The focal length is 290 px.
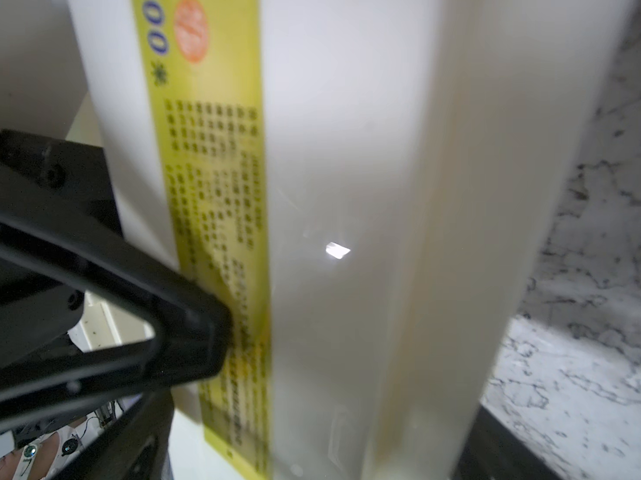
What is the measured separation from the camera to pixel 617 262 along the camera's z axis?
91mm

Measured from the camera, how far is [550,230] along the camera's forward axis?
3.87 inches

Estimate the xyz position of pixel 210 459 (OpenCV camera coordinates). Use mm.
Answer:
(-36, 66, 94)

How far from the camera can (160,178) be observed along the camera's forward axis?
0.065m

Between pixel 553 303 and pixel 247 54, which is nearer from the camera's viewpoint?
pixel 247 54

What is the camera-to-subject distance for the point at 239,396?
8.2 cm

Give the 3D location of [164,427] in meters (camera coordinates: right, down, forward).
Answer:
(-0.046, 0.051, 0.085)

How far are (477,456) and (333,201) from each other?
6.9 centimetres

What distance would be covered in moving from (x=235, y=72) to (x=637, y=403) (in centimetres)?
14.8

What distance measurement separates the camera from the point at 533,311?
0.109 meters

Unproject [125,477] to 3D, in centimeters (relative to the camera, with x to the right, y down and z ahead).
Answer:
(-5.0, 5.6, 7.3)

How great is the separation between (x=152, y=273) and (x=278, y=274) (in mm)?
29

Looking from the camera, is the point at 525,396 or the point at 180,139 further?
the point at 525,396

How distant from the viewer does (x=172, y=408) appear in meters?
0.088

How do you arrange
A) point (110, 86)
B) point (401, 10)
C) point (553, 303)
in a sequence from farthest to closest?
point (553, 303), point (110, 86), point (401, 10)

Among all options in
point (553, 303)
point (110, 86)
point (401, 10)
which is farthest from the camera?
point (553, 303)

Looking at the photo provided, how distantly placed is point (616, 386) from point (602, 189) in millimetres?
63

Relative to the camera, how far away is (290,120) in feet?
0.163

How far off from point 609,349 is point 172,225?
0.451 ft

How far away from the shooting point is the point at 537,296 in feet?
0.352

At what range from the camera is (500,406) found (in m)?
0.130

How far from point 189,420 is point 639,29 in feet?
0.512

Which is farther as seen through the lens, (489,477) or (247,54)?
(489,477)
